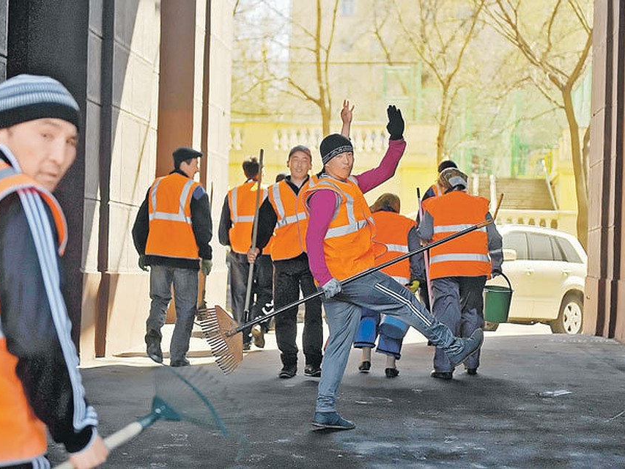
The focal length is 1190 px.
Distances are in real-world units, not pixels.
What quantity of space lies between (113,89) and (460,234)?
478 centimetres

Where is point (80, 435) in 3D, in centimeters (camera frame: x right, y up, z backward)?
(-53, -46, -274)

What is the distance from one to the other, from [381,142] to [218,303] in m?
18.1

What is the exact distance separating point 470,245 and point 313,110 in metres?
29.5

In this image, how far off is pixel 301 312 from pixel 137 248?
1035cm

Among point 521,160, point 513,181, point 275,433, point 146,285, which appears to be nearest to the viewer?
point 275,433

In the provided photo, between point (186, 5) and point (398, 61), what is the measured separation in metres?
21.7

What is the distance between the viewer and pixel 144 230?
34.2ft

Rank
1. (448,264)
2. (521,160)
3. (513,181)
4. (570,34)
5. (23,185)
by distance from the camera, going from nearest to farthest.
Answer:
(23,185), (448,264), (570,34), (513,181), (521,160)

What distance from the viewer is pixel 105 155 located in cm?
1111

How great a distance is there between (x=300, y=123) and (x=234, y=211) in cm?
2138

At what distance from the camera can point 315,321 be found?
9.73 meters

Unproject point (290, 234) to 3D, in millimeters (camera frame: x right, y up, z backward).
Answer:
(-180, 3, -9767)

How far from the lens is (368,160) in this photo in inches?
1303

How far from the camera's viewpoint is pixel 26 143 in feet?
9.19

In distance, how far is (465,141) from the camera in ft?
135

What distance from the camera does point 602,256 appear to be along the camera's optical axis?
46.7ft

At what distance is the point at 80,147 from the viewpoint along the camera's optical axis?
1043 cm

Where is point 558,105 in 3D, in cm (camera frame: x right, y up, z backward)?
(567, 298, -2744)

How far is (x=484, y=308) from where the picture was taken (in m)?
11.5

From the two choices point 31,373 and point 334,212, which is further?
point 334,212

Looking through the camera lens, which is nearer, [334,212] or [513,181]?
[334,212]

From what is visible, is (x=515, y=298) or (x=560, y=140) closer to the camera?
(x=515, y=298)
